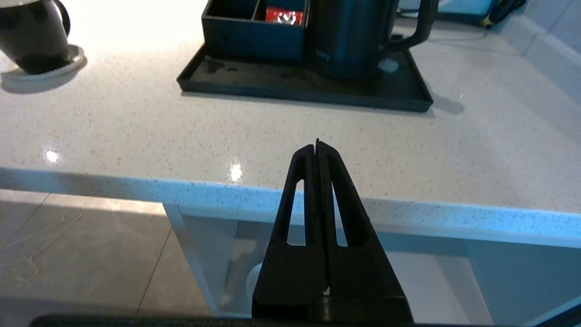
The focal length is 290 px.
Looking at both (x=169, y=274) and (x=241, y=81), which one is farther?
(x=169, y=274)

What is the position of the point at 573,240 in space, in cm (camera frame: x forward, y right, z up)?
(30.5, 30.0, -8.0)

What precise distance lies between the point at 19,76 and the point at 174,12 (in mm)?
291

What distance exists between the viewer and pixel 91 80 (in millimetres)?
401

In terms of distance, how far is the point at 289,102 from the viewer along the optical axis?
38.6 cm

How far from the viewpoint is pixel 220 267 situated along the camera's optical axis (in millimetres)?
518

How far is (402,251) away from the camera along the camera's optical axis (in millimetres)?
669

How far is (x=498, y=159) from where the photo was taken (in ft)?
1.063

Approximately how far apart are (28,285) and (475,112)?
1.416m

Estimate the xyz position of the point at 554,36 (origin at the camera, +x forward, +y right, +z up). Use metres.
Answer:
(0.514, 0.472, 0.229)

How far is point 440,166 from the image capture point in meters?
0.313

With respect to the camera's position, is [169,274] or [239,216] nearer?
[239,216]

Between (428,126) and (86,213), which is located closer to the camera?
(428,126)

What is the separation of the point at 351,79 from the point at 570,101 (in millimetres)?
317

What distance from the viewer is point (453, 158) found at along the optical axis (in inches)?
12.72

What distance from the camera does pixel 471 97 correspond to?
1.356 ft

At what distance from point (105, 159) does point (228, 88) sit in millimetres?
170

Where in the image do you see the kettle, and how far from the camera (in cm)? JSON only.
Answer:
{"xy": [354, 36], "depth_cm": 40.2}
